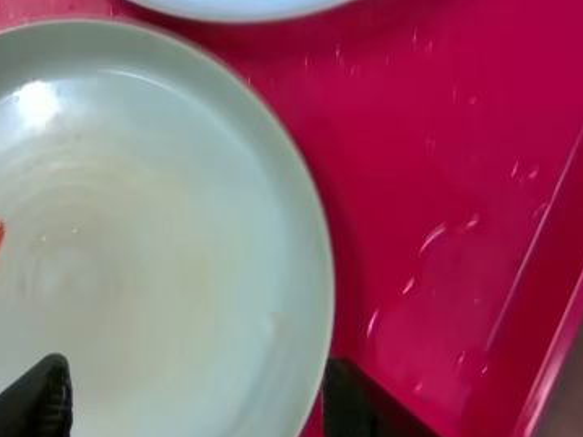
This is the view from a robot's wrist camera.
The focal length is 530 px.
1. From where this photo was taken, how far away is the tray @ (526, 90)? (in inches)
Roughly 7.7 in
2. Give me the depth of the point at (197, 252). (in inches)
Roughly 7.2 in
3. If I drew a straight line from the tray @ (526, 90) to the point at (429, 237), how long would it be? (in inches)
Roughly 2.4 in
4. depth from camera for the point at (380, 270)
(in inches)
Roughly 7.4 in
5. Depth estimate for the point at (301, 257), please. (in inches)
Roughly 7.2 in
